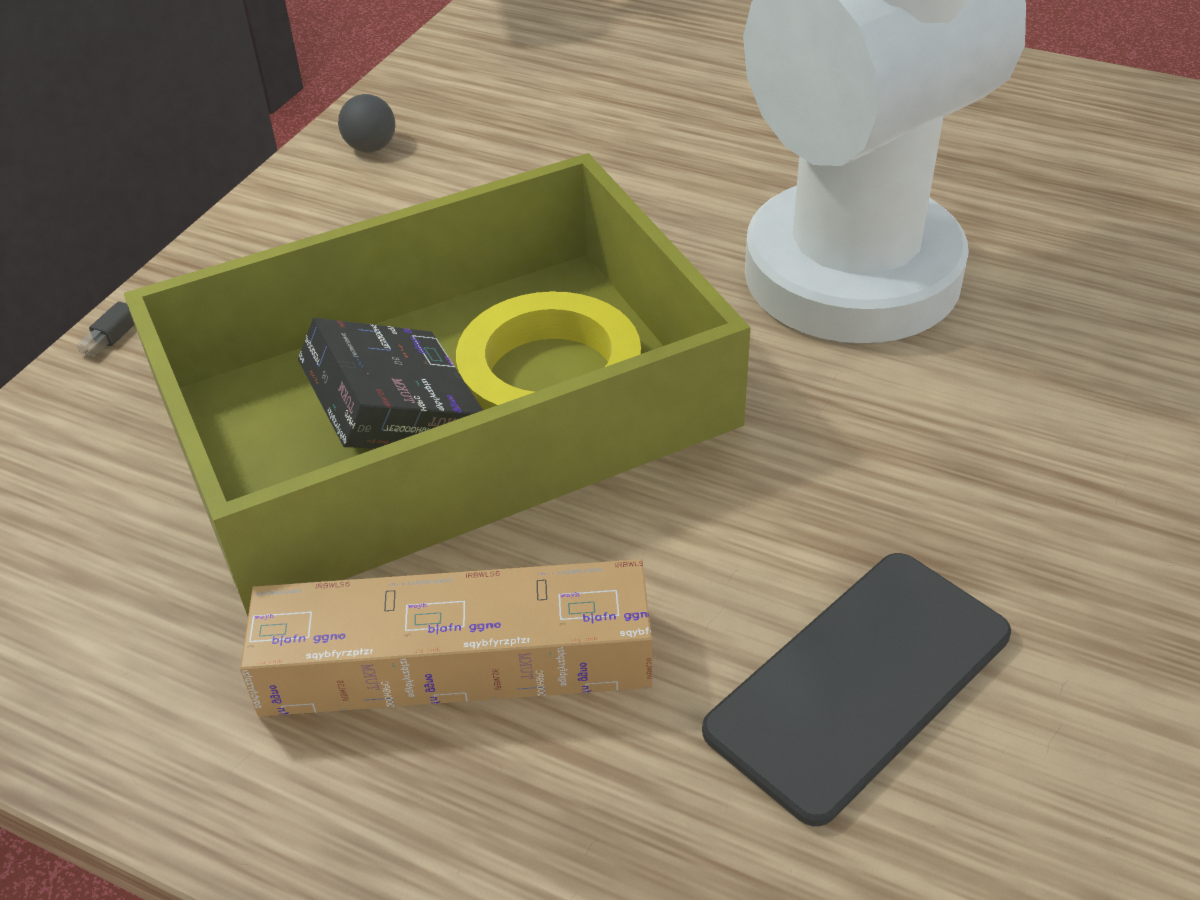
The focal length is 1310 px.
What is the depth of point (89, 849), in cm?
59.3
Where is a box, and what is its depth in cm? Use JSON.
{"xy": [382, 381], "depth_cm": 72.6}
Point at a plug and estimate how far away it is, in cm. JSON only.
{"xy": [107, 329], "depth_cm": 83.4}
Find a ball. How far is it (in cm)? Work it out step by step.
Pixel: (366, 123)
Edges: (346, 102), (387, 143)
Apparent size = sqrt((387 - 346)^2 + (143 - 102)^2) = 58 px
Actual size ≈ 4.1 cm
Depth = focal length * actual size / apparent size = 1310 * 4.1 / 58 = 92.6 cm
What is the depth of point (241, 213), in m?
0.943
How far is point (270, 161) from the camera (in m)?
0.990
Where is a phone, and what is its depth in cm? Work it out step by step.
Pixel: (855, 687)
Edges: (804, 629), (913, 738)
Apparent size = sqrt((913 - 804)^2 + (738 - 629)^2) = 154 px
Actual size ≈ 7.6 cm
Depth = focal length * actual size / apparent size = 1310 * 7.6 / 154 = 64.6 cm
